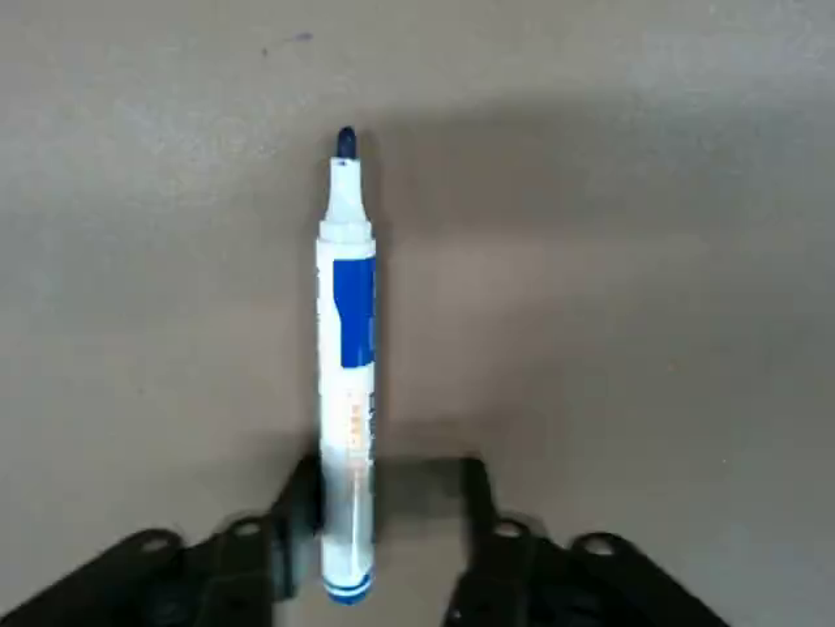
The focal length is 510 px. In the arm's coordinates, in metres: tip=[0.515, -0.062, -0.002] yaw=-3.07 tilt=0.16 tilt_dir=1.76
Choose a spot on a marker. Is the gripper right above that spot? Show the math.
Marker: pixel (349, 379)
Spot straight below the gripper: (393, 485)
Gap right in the picture ≈ -0.010 m
Gap up in the picture ≈ 0.042 m
Picture right, in the arm's axes = (cos(yaw), sin(yaw)) = (cos(-3.07), sin(-3.07)) = (-0.997, -0.072)
Picture up, in the arm's axes = (-sin(yaw), cos(yaw)) = (0.072, -0.997)
Move = gap right × picture right + gap up × picture up = -0.010 × (-0.997, -0.072) + 0.042 × (0.072, -0.997) = (0.013, -0.041) m
Goal = tip + move = (0.515, -0.062) + (0.013, -0.041) = (0.528, -0.103) m
Distance to move = √(0.013² + (-0.041)²) = 0.043 m
Lined up (within 0.02 m)? 0.043 ≥ 0.02, so no
